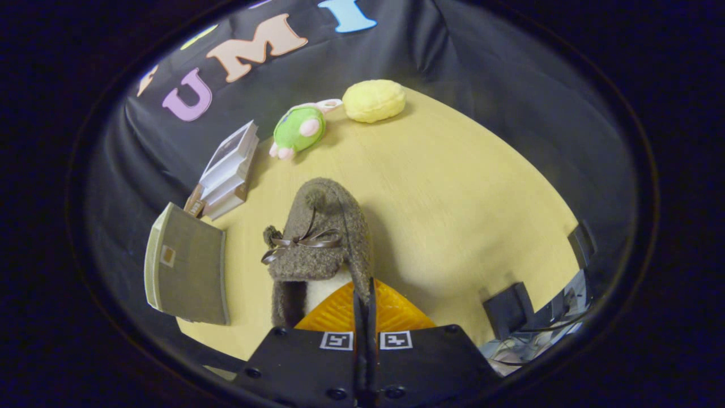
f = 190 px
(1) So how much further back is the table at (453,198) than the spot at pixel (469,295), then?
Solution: 3.0 in.
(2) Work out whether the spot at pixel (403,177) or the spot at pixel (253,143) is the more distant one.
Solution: The spot at pixel (253,143).
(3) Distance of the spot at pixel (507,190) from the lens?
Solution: 9.1 in.
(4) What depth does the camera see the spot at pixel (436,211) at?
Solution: 9.9 in.
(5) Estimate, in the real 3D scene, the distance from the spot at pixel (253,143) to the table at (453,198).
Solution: 22.9 in.
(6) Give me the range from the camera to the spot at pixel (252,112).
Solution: 23.3 in.
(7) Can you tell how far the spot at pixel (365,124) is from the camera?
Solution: 16.5 in.
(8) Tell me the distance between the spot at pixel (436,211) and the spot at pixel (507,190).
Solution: 5.1 in.
